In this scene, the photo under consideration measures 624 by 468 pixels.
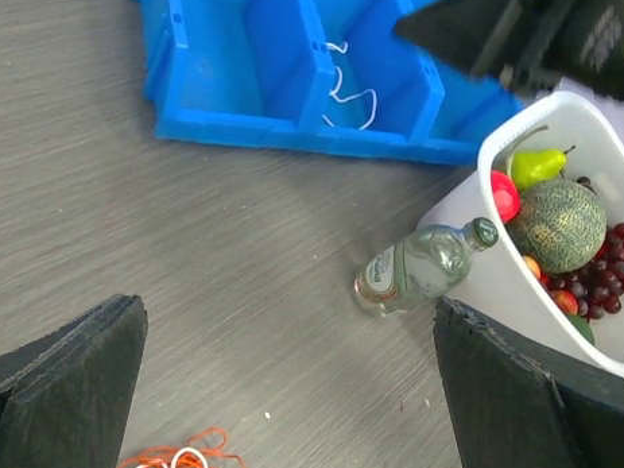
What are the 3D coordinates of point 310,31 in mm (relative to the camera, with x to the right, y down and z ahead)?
(-2, -203, 535)

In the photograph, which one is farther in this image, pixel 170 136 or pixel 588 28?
pixel 170 136

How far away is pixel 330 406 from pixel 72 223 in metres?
0.286

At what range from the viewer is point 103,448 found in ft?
0.373

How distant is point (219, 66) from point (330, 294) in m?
0.287

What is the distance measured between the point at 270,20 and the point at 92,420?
22.16 inches

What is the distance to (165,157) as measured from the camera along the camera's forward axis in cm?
52.1

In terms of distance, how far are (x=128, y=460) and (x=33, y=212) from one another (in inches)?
8.49

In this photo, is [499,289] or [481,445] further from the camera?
[499,289]

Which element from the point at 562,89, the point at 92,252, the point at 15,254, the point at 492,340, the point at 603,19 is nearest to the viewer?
the point at 492,340

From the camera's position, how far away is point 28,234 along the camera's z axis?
1.398 feet

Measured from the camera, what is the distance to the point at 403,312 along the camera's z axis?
1.771ft

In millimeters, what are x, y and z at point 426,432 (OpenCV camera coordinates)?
(117, 203, 539)

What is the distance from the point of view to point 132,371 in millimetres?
136

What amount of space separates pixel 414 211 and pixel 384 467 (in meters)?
0.307

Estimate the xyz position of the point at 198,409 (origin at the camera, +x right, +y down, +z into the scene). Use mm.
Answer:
(-94, 146, 436)

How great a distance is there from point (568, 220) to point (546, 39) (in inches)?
14.71

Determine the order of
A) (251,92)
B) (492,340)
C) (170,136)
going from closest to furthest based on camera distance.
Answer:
(492,340), (170,136), (251,92)

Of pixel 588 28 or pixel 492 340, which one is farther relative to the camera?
pixel 588 28

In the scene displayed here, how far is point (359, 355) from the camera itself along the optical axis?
0.537 metres

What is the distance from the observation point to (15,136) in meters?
0.455

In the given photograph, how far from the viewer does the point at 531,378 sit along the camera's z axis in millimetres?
89

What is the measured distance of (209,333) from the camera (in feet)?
1.533
